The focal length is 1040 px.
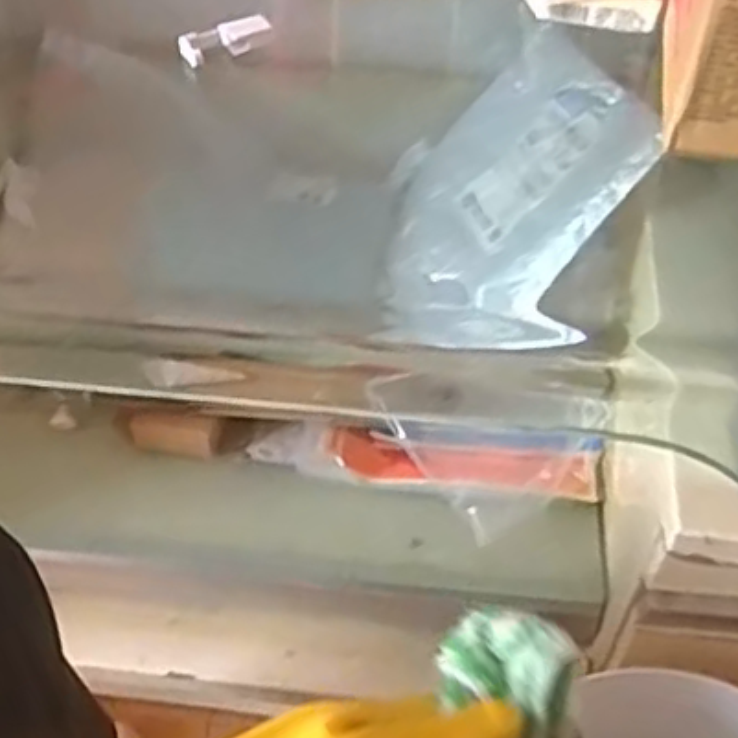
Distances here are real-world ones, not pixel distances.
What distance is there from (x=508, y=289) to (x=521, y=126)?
0.508 ft

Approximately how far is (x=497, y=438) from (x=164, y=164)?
41.5cm

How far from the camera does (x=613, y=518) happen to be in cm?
78.8

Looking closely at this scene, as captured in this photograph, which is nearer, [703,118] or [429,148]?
[703,118]

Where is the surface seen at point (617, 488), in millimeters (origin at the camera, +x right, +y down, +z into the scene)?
(190, 92, 804)

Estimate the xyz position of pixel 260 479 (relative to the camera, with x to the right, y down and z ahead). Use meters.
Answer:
(-0.089, 0.090, 0.842)

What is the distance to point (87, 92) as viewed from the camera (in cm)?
93.6

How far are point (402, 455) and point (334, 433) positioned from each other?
2.27 inches

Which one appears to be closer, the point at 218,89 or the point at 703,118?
the point at 703,118

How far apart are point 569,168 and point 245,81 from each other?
0.316 metres

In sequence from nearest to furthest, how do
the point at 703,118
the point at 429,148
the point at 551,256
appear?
1. the point at 703,118
2. the point at 551,256
3. the point at 429,148

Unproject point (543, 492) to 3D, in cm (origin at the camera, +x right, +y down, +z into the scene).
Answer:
(13.2, 9.3, 79.0)

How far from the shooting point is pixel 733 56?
1.743 ft

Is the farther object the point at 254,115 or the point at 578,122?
the point at 254,115

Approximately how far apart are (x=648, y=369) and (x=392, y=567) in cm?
24.6

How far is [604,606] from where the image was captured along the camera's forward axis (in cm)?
76.7

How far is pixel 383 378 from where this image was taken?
31.45 inches

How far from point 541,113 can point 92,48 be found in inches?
15.61

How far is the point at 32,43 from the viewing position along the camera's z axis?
2.948ft

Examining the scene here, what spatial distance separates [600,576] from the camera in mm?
793

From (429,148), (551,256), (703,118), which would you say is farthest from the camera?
(429,148)

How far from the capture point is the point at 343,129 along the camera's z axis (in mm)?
948

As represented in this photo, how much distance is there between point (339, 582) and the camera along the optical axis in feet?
2.650
